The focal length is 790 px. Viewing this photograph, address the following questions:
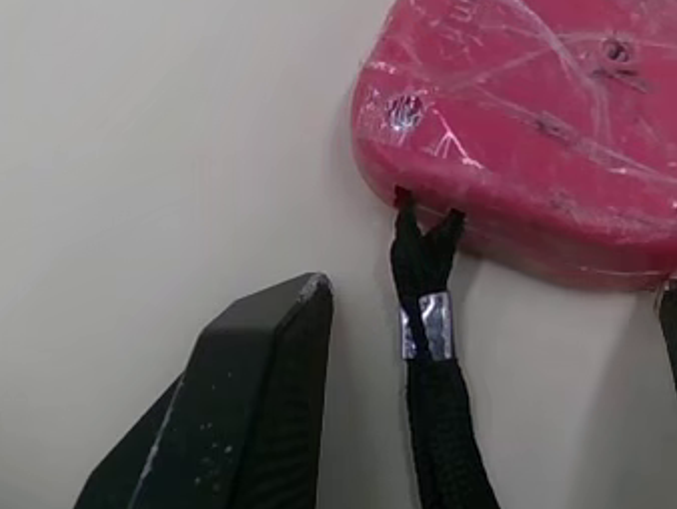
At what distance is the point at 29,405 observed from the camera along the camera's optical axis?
0.330ft

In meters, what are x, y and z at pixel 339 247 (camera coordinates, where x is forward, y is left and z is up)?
(0.109, 0.000, 0.001)

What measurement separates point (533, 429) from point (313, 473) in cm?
2.8

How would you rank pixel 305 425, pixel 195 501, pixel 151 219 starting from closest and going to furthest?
pixel 195 501 → pixel 305 425 → pixel 151 219

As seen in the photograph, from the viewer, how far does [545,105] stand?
9.8 centimetres

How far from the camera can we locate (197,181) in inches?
4.52

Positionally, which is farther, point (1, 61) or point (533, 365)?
point (1, 61)

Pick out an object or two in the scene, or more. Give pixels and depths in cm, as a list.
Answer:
- pink tape measure (587,141): 9.6 cm

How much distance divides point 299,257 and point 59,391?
0.112ft

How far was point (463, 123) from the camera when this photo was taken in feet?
0.320

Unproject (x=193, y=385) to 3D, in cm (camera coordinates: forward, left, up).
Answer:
(7.3, 1.3, -1.2)

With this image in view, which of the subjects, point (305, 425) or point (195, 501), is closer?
point (195, 501)

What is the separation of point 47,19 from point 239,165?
42mm

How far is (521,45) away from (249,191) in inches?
1.70

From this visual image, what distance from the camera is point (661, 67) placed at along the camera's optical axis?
101 mm

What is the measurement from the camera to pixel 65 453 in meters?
0.097

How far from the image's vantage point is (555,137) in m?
0.097

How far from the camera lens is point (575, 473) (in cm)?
9.4
